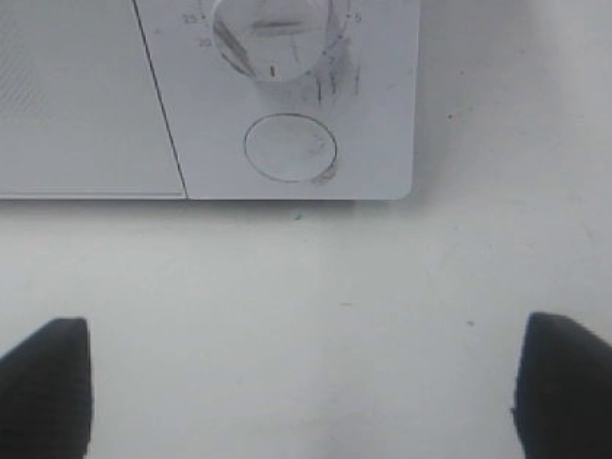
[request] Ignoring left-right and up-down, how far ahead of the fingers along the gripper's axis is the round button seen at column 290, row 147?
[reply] 0.162 m
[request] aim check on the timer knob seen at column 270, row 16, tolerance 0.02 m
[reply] No
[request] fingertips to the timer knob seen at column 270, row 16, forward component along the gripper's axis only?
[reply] 0.120 m
